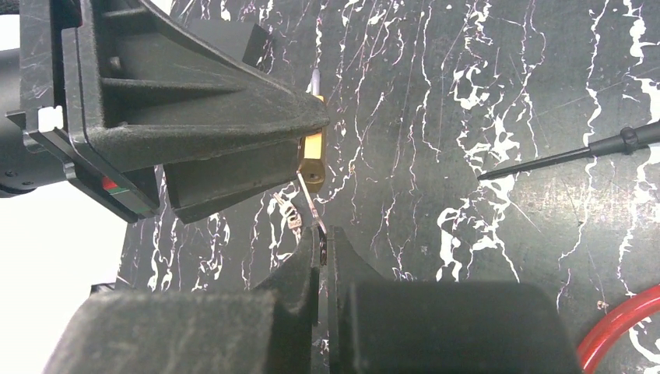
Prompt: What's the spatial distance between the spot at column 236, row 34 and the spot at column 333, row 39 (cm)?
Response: 15.6 cm

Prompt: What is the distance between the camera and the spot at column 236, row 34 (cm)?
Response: 47.3 cm

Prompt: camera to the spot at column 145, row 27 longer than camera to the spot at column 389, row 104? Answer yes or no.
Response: no

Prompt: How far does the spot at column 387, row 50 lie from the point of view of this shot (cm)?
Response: 36.4 cm

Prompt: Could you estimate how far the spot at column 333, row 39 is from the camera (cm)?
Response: 40.7 cm

